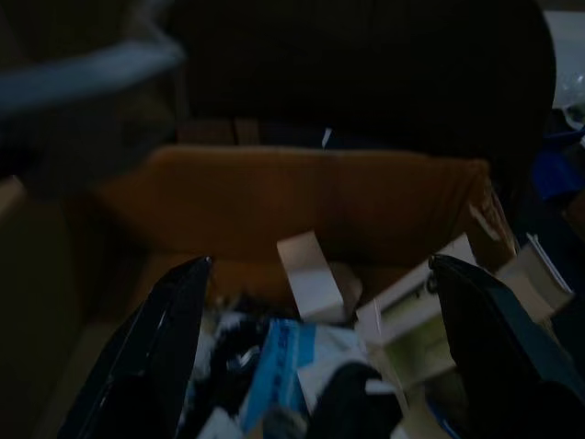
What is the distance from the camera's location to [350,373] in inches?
12.13

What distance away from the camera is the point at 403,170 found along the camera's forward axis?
315mm

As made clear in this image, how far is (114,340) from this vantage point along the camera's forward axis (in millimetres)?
73

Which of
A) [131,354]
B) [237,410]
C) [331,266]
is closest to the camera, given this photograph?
[131,354]

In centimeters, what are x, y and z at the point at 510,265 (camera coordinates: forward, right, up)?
(22.8, 13.3, -2.8)

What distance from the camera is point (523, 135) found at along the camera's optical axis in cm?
31.2

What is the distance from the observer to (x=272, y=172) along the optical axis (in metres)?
0.333

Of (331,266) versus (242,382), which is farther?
(331,266)

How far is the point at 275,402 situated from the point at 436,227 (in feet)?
0.700

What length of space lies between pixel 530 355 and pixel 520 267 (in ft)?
0.593

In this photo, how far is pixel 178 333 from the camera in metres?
0.080

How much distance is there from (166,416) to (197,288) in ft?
0.104

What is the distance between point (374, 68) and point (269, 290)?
24.2 cm

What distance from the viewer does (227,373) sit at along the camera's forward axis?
31.1 cm

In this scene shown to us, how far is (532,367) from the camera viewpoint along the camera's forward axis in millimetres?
66

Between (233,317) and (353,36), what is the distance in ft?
0.884

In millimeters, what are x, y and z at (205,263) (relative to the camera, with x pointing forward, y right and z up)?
(107, -25, -13)

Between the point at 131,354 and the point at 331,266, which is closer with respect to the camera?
the point at 131,354

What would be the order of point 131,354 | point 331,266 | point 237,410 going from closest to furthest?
point 131,354 < point 237,410 < point 331,266

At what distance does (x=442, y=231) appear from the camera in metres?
0.361

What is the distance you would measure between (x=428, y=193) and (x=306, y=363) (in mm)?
181

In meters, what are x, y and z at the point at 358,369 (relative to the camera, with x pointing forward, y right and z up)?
(0.310, 0.054, -0.124)
